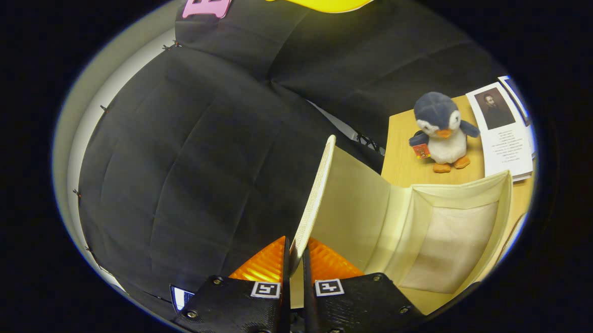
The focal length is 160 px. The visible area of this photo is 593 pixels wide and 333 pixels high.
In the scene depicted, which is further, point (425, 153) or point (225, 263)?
point (225, 263)

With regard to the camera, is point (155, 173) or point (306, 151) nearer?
point (155, 173)

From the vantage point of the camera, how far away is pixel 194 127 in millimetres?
543

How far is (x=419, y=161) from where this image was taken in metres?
0.374

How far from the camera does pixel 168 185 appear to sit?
47.2 centimetres

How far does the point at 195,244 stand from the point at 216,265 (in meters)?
0.154

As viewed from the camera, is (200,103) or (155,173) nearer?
(155,173)

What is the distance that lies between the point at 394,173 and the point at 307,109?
0.561 m

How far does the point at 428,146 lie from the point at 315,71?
1.724 ft

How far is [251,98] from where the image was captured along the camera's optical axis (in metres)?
0.660

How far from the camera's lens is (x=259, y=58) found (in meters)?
0.536

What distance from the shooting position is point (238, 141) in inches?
24.94

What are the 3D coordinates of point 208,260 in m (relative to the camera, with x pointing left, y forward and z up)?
(0.380, 0.513, -0.467)

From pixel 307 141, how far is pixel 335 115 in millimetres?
265

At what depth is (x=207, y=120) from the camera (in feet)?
1.875

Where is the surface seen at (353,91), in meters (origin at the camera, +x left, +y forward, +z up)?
(-0.246, 0.595, 0.371)

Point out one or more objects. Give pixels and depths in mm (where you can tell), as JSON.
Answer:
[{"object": "black cloth wall", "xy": [193, 150], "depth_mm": 539}, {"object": "plush penguin", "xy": [440, 130]}, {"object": "wooden table", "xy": [405, 155], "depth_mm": 441}, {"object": "printed sheet", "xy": [504, 134]}, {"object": "cream storage box", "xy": [436, 236]}]

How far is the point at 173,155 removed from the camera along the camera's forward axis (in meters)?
0.490
